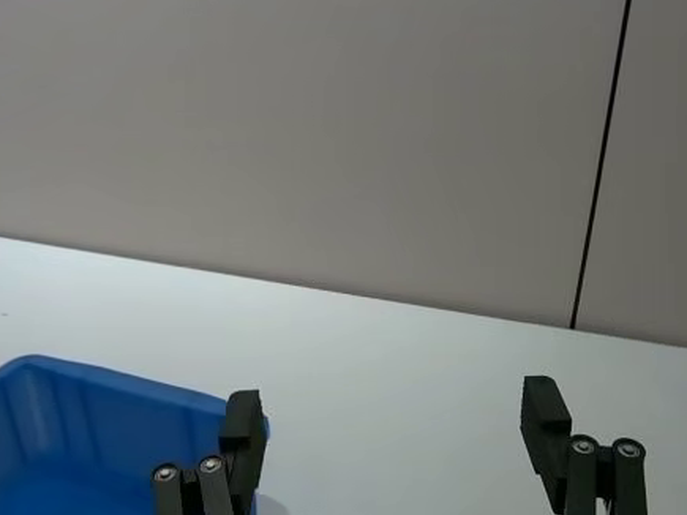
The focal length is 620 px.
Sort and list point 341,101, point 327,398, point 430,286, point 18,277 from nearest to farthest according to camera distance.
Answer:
point 327,398
point 341,101
point 430,286
point 18,277

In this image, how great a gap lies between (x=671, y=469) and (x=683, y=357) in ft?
0.464

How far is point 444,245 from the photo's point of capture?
58.4 cm

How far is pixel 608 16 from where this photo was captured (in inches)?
18.00

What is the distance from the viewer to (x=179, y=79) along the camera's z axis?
0.597 meters

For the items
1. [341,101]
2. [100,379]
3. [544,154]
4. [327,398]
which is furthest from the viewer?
[341,101]

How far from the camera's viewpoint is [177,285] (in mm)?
640

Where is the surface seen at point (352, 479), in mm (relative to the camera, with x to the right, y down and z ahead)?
(7, 146, 414)

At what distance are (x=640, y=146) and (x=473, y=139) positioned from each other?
0.136 meters

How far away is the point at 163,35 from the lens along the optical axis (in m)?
0.583

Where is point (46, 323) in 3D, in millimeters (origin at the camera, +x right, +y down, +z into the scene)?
(-268, 59, 577)

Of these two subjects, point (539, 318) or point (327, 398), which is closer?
point (327, 398)

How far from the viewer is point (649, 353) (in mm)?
533

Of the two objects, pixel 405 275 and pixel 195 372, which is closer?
pixel 195 372

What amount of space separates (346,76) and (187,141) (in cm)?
18.2

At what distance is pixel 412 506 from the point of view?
1.292 feet

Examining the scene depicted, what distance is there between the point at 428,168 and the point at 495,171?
5.9cm

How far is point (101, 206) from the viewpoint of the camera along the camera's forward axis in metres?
0.693

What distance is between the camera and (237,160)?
0.615m

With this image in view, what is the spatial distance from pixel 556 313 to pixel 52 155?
0.549m

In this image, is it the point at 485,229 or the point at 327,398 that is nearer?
the point at 327,398

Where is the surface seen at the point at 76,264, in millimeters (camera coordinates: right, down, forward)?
(-284, 7, 678)

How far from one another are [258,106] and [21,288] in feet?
0.979
